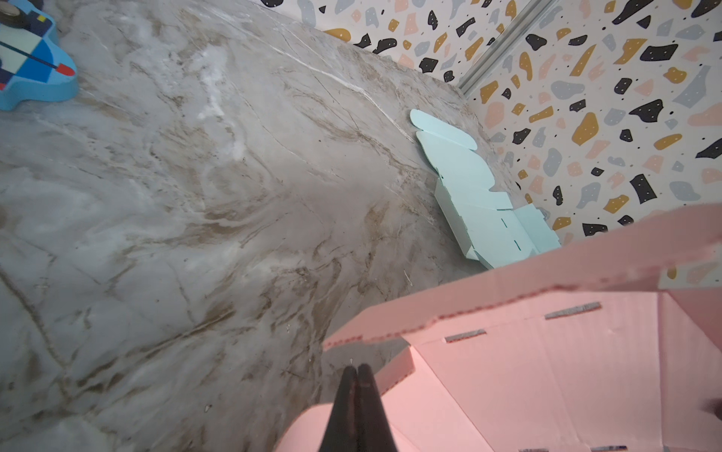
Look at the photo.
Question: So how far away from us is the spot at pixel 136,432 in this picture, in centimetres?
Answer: 13.2

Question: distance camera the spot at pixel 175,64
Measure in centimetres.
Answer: 23.7

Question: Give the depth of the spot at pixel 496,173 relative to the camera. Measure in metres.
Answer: 0.571

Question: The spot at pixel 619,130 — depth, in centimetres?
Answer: 53.3

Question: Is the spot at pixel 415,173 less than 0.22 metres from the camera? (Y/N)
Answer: N

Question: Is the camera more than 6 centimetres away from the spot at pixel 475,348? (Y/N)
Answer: Y

